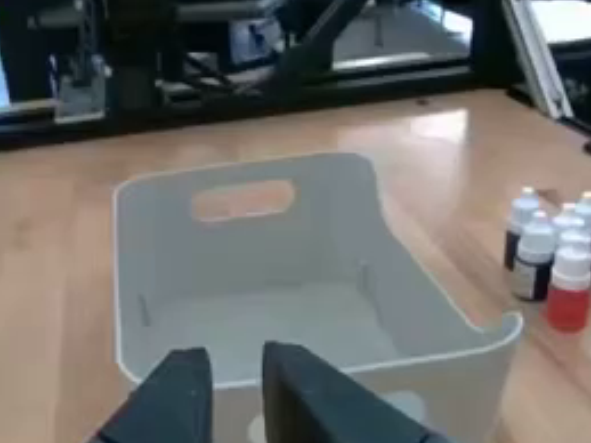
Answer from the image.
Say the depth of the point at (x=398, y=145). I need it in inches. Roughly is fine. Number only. 26
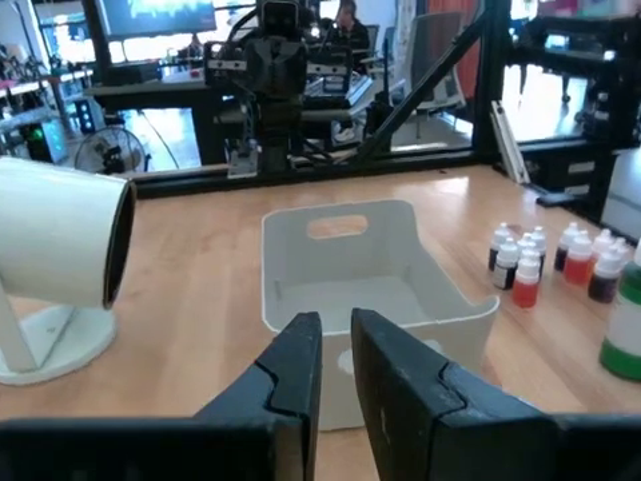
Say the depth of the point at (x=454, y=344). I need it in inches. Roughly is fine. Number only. 10
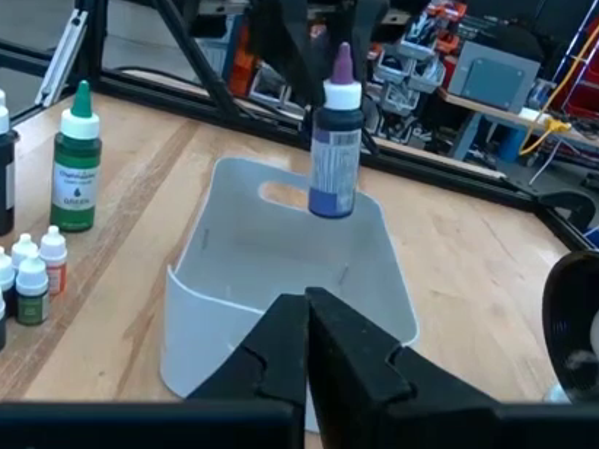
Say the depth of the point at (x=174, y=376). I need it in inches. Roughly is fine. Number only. 10
